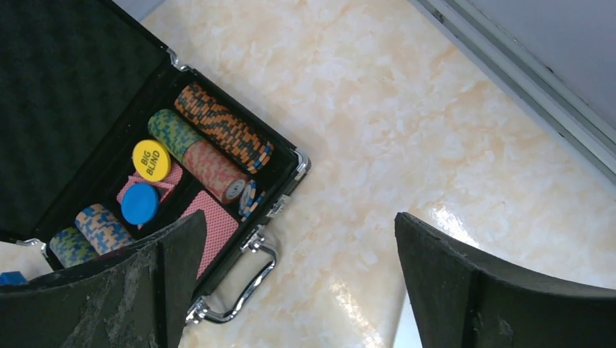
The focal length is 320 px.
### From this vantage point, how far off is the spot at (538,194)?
About 29.2 cm.

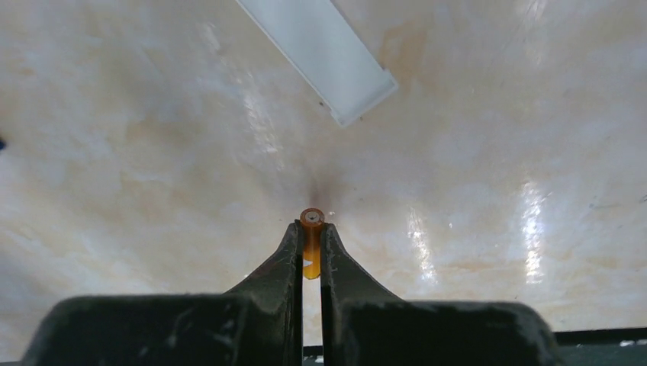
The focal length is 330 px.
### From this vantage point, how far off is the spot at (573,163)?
About 12.8 cm.

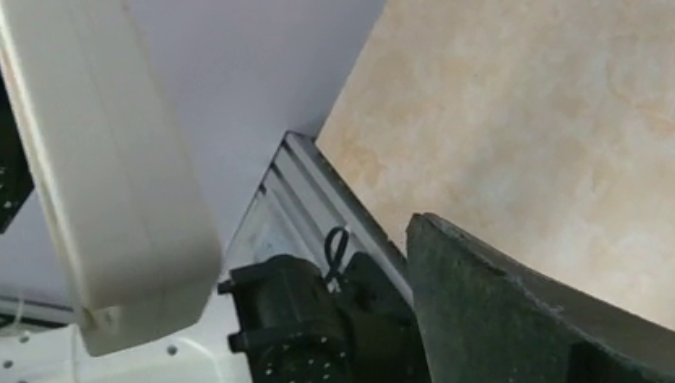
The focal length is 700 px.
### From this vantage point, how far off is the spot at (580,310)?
About 10.2 cm.

